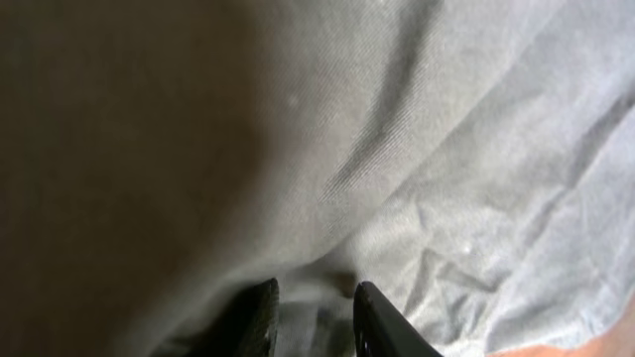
From the end effector fingertips to the grey cloth at pixel column 201, row 139 it is 5.5 centimetres.
